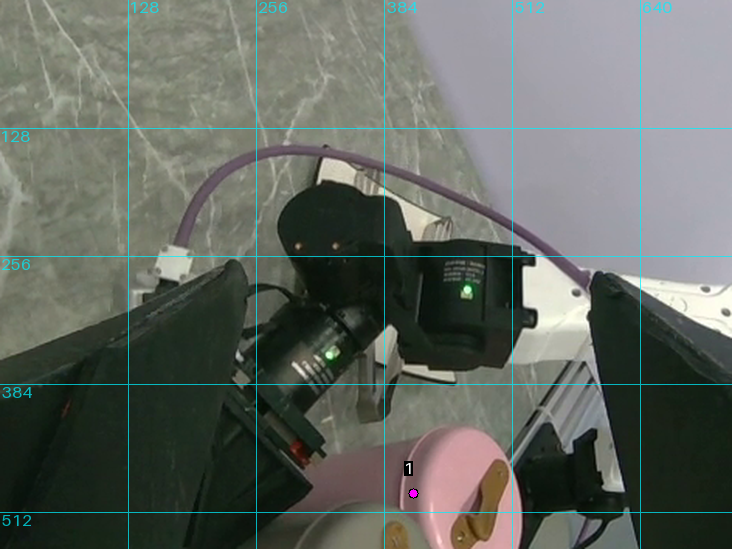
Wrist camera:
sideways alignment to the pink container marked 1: left: 1.2 centimeters
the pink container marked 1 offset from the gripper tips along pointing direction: 2.6 centimeters
